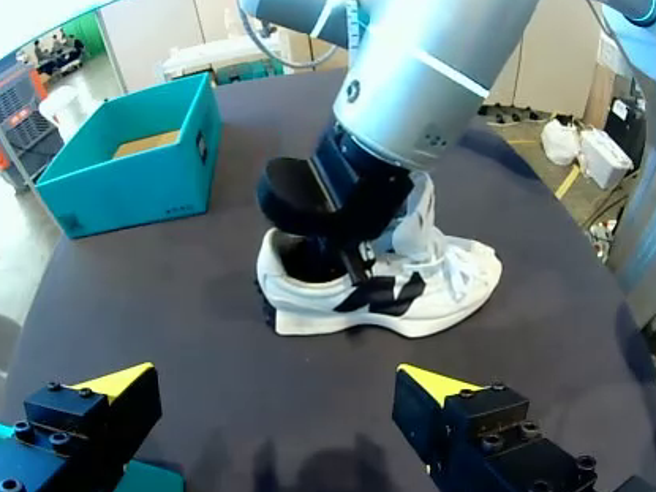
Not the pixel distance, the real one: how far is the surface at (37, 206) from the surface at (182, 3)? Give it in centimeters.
Best guess: 205.9 centimeters.

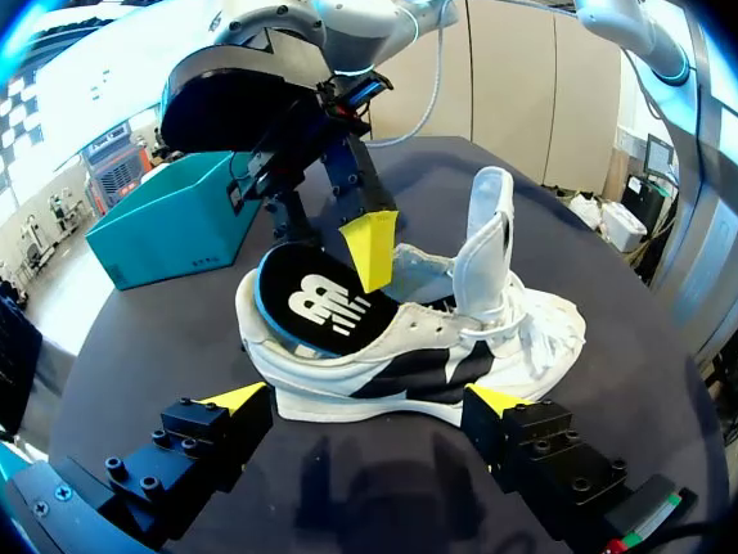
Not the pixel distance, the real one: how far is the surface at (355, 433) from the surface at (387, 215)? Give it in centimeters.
Best guess: 16.8 centimeters.

